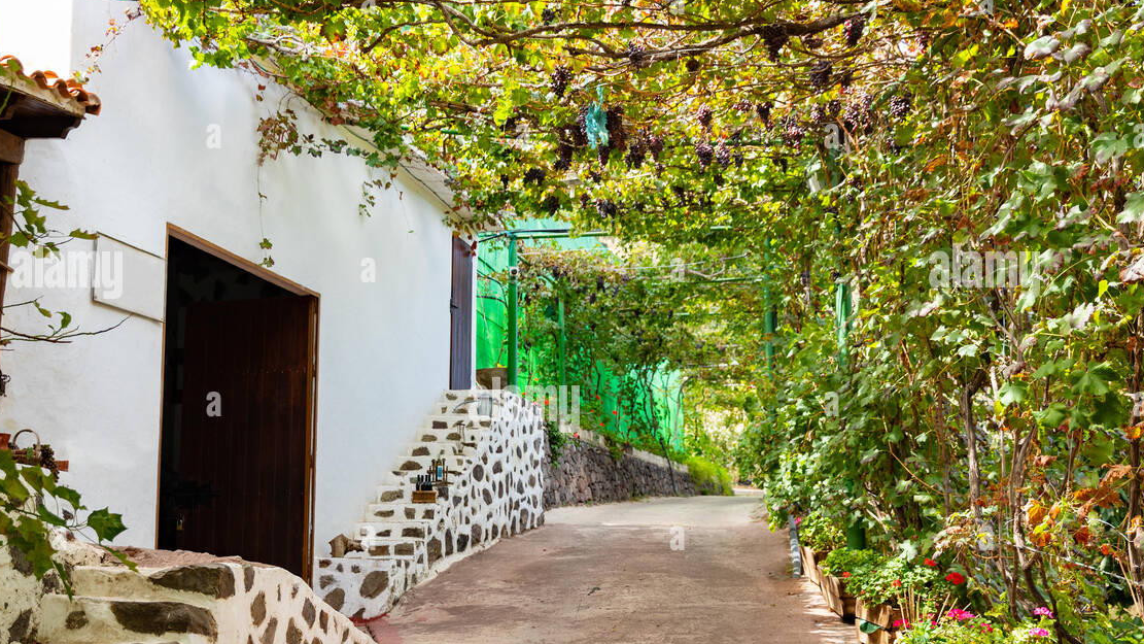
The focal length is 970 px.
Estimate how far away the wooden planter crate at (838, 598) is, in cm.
637.9
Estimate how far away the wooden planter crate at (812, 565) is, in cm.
755.9
